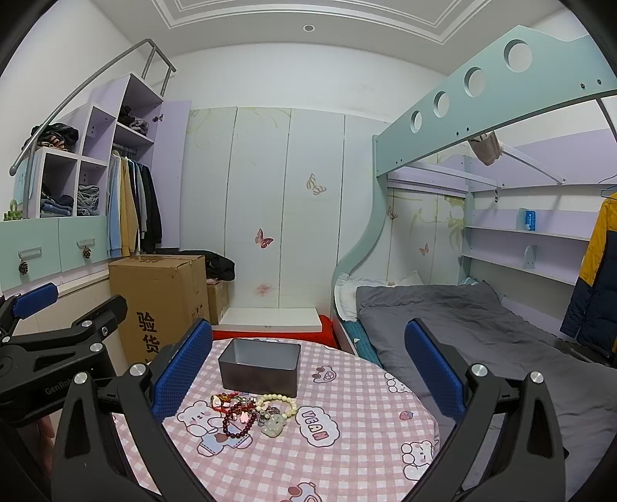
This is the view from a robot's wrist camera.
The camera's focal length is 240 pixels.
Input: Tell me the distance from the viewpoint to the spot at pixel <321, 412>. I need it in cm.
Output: 33.4 centimetres
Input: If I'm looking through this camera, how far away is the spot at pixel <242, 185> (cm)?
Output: 154.0 centimetres
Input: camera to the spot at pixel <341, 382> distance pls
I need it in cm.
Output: 42.0 centimetres
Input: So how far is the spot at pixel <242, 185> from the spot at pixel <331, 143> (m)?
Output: 0.684 metres
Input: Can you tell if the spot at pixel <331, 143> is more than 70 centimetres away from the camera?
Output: Yes
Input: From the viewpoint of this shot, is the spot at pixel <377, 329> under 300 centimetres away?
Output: Yes
